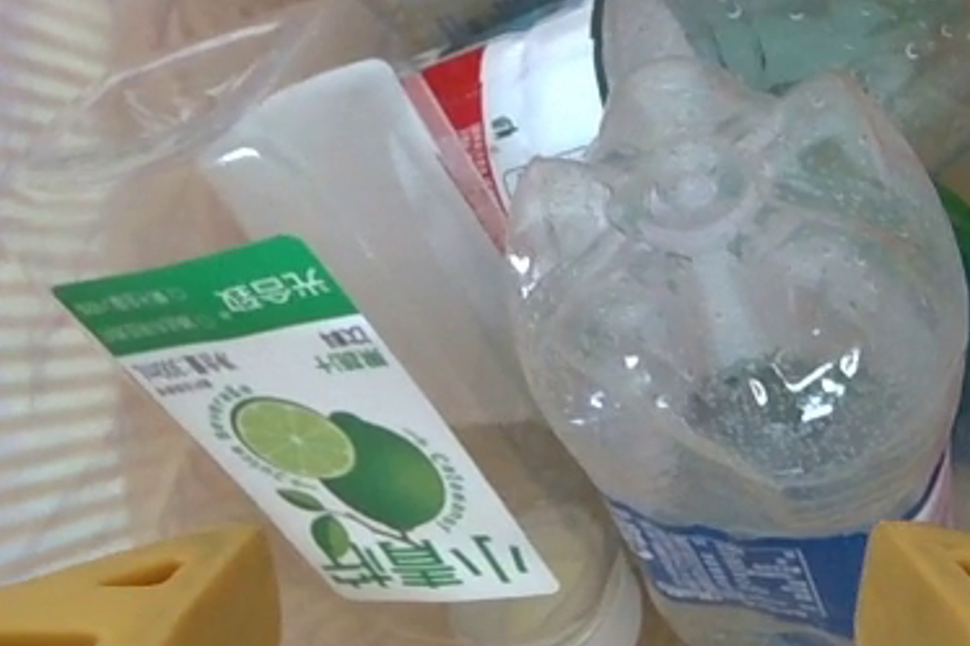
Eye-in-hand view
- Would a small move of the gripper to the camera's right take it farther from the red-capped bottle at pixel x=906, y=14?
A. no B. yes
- A.
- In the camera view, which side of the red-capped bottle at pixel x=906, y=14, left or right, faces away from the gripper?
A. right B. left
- A.
